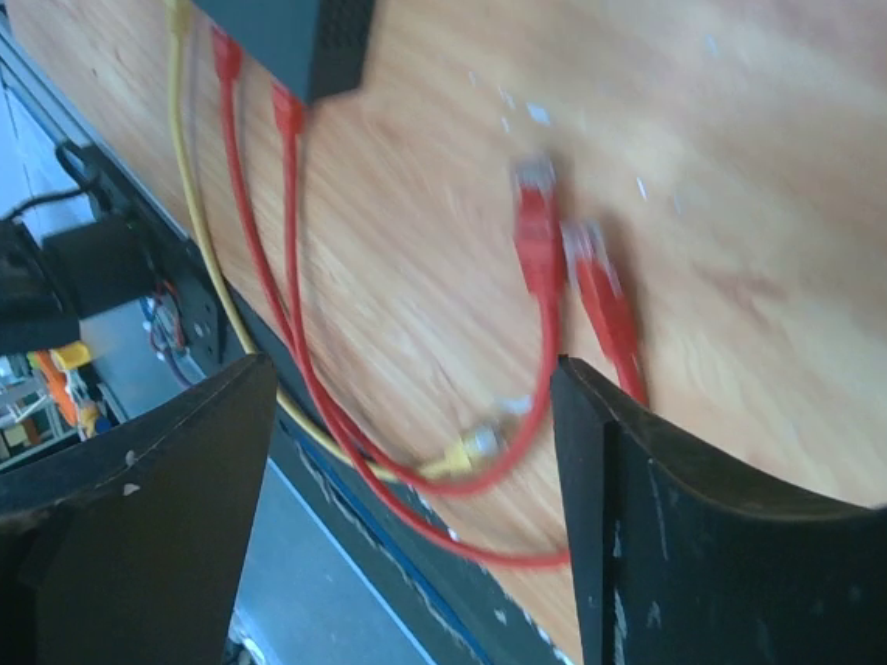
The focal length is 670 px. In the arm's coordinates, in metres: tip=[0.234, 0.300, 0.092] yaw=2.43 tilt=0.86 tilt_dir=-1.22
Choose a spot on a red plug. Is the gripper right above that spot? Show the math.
Red plug: pixel (536, 233)
Going straight down, the gripper lands at: (579, 274)
Gap right in the image: about -0.018 m
Gap up in the image: about 0.007 m
Image right, in the arm's axes = (cos(yaw), sin(yaw)) = (cos(2.43), sin(2.43)) = (-0.757, 0.653)
Image up, in the arm's axes = (-sin(yaw), cos(yaw)) = (-0.653, -0.757)
Move = gap right * image right + gap up * image up = -0.018 * (-0.757, 0.653) + 0.007 * (-0.653, -0.757) = (0.009, -0.017) m
Target = tip + move = (0.234, 0.300) + (0.009, -0.017) = (0.243, 0.283) m
Length of the move = sqrt(0.009^2 + (-0.017)^2) = 0.019 m
Lined up (within 0.02 m)? 0.019 < 0.02, so yes
